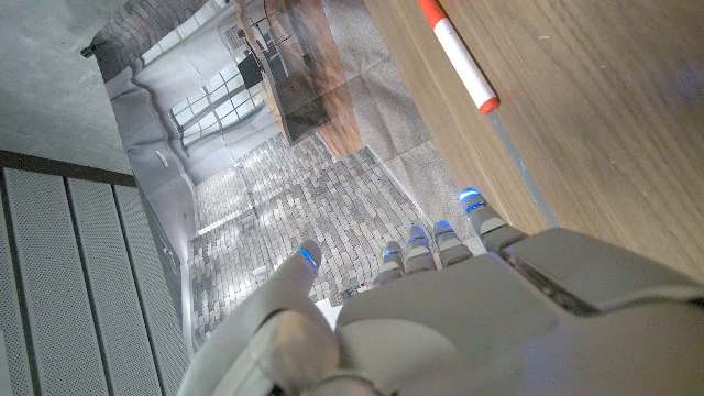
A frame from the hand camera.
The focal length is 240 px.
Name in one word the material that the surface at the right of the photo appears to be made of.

Wood

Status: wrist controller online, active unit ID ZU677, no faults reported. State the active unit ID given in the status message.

The active unit ID is ZU677.

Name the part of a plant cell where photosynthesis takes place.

The chloroplast

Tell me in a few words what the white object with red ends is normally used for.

Writing or drawing

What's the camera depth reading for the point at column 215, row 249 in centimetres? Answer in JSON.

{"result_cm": 67.7}

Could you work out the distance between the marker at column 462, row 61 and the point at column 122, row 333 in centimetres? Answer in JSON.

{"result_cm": 164.7}

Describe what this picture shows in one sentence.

A grey robotic hand with blue-lit fingertips reaches beside a wooden surface holding a white and red marker, with a large printed backdrop of a room with brickwork behind it.

